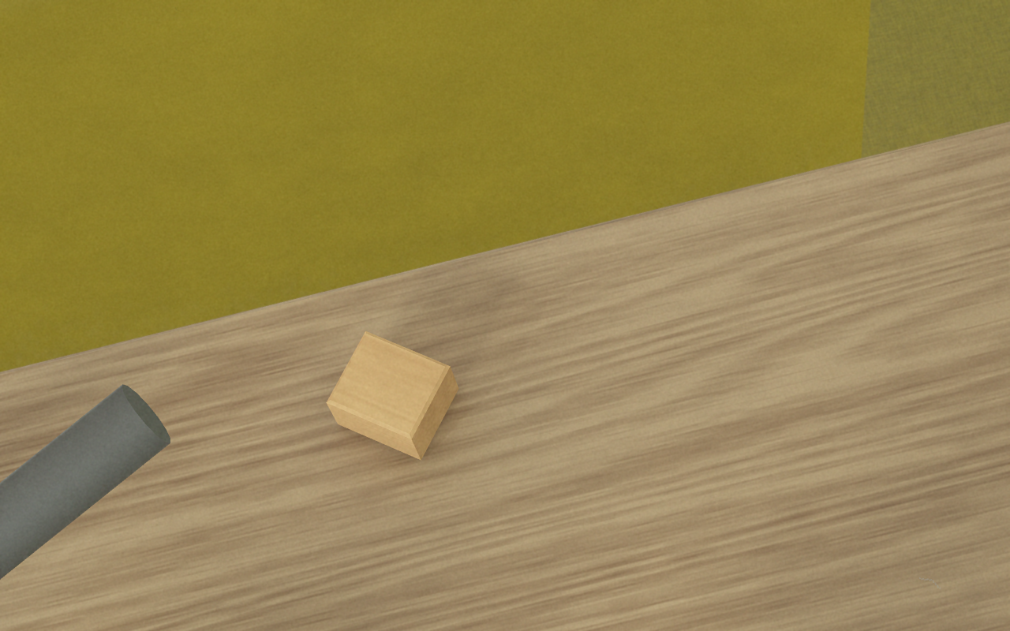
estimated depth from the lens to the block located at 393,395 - 66.2 cm
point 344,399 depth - 66.3 cm
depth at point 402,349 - 66.8 cm
